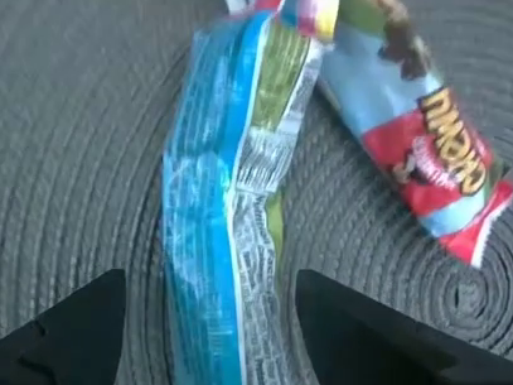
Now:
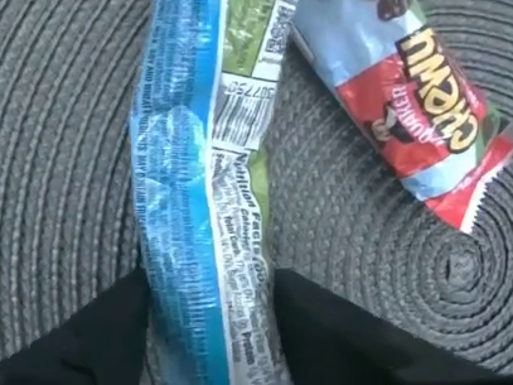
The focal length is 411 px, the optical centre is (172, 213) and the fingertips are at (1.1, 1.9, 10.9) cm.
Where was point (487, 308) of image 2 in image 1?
[491, 334]
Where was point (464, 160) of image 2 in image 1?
[474, 202]
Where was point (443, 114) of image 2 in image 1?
[456, 161]
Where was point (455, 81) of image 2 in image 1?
[468, 134]
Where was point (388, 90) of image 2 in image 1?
[409, 139]
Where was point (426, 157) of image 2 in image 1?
[441, 198]
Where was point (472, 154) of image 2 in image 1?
[480, 197]
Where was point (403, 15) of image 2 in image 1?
[424, 77]
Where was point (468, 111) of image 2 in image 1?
[478, 160]
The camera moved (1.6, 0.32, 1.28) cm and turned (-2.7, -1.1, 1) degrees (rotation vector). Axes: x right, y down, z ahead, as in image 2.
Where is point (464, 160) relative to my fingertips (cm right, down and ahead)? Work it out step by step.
In image 1: (474, 202)
Lens distortion: small
With the camera's turn undone = (474, 202) rotated by (2.7, 1.1, -1) degrees = (487, 177)
Shift in x = 487 - 464 = 23 px
Pixels from centre = 487 - 172 = 315 px
Depth = (focal length * move right - pixels from centre * move ahead) / shift = (411 * 1.6 - 315 * 1.28) / 23 = (657.6 - 403.2) / 23 = 254.4 / 23 = 11.1 cm
Right of the camera = (x - centre x) * depth / focal length = (464 - 172) * 11.1 / 411 = 7.9 cm
Down from the camera = (y - centre y) * depth / focal length = (160 - 213) * 11.1 / 411 = -1.4 cm
Offset = (right, down, depth) - fingertips = (7.9, -1.4, 11.1) - (1.1, 1.9, 10.9) = (6.8, -3.3, 0.2) cm
Between the fingers? no
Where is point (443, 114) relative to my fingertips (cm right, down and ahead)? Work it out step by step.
In image 1: (456, 161)
Lens distortion: small
With the camera's turn undone = (456, 161) rotated by (2.7, 1.1, -1) degrees = (469, 135)
Shift in x = 469 - 443 = 26 px
Pixels from centre = 469 - 172 = 297 px
Depth = (focal length * move right - pixels from centre * move ahead) / shift = (411 * 1.6 - 297 * 1.28) / 26 = (657.6 - 380.16) / 26 = 277.44 / 26 = 10.7 cm
Right of the camera = (x - centre x) * depth / focal length = (443 - 172) * 10.7 / 411 = 7.1 cm
Down from the camera = (y - centre y) * depth / focal length = (114 - 213) * 10.7 / 411 = -2.6 cm
Offset = (right, down, depth) - fingertips = (7.1, -2.6, 10.7) - (1.1, 1.9, 10.9) = (6.0, -4.5, -0.2) cm
Between the fingers? no
